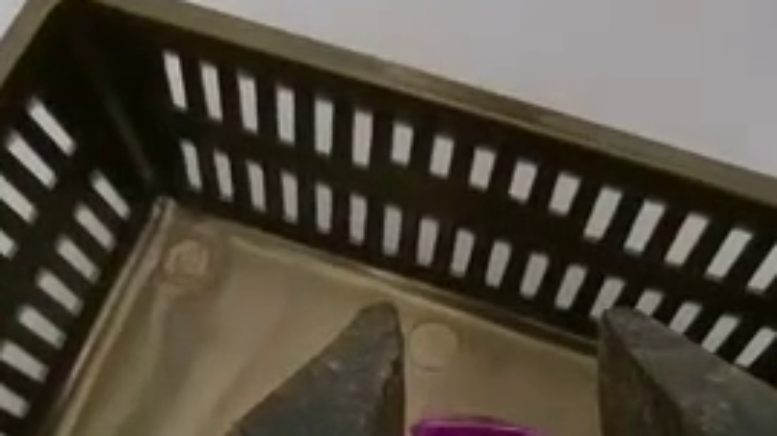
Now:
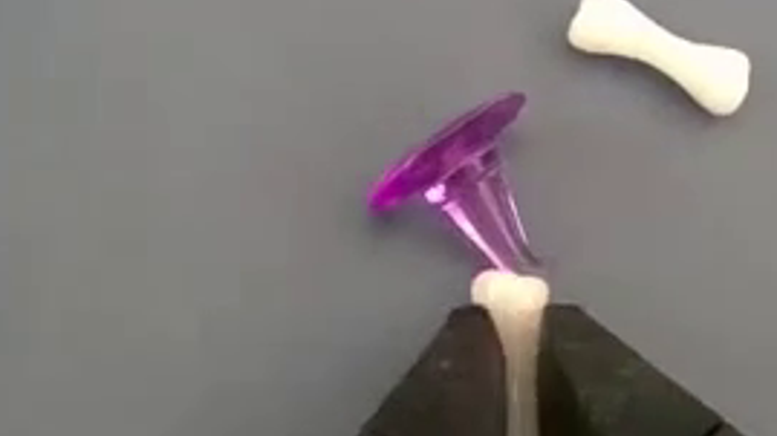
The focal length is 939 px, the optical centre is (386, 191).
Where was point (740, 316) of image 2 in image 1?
out of view
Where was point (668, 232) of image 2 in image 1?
out of view
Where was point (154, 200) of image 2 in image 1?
out of view
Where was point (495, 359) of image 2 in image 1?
on the gripper
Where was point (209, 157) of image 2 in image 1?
out of view
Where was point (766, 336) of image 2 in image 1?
out of view
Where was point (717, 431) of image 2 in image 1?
on the gripper
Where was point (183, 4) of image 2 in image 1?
out of view
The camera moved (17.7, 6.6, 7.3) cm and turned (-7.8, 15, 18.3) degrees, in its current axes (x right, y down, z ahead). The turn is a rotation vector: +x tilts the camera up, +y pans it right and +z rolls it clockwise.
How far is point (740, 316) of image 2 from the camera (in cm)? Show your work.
Same point in image 1: out of view, so can't triangulate
Depth by eye ≈ 11.2 cm
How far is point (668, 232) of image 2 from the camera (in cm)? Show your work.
Same point in image 1: out of view, so can't triangulate
Depth by eye ≈ 11.5 cm
